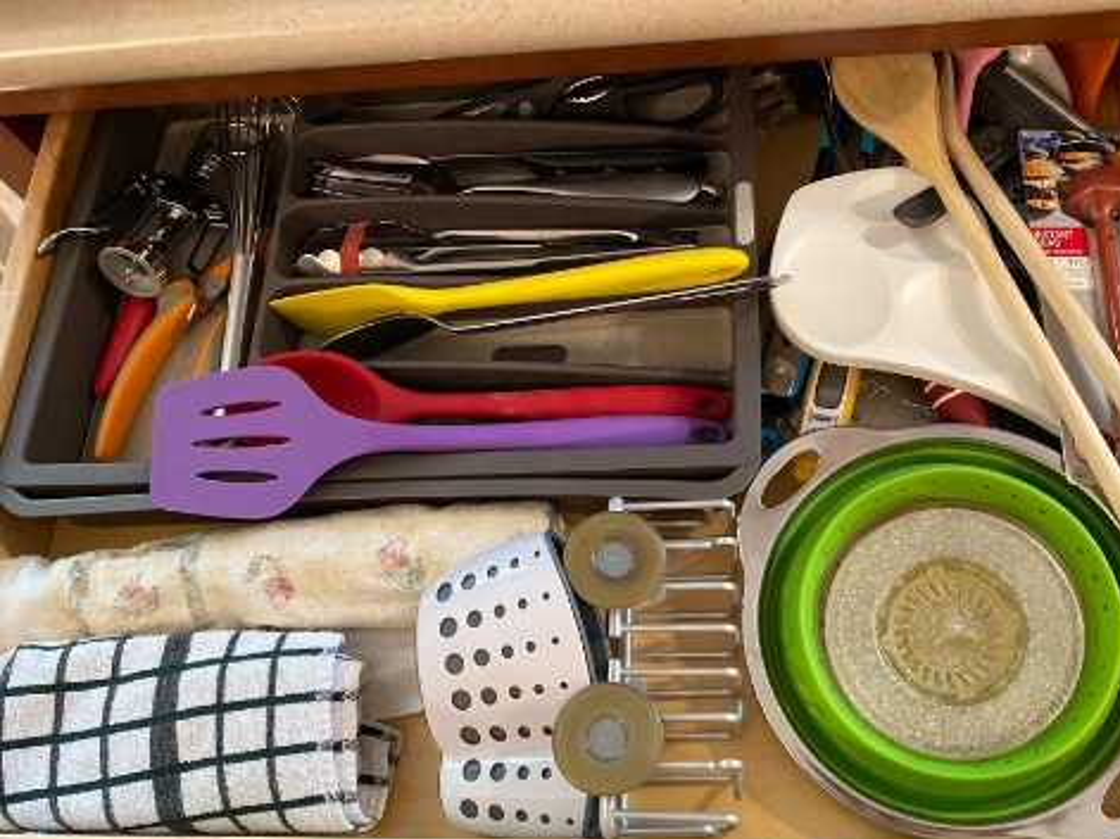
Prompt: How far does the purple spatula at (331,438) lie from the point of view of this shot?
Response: Depth: 101.1cm.

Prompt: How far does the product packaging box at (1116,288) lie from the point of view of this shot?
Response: Depth: 101.9cm.

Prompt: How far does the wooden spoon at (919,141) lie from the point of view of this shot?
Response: Depth: 103.4cm.

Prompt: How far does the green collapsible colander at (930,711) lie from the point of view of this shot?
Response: Depth: 97.8cm.

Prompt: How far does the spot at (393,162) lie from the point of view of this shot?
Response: Depth: 111.0cm.

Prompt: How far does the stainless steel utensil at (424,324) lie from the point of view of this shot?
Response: Depth: 106.2cm.

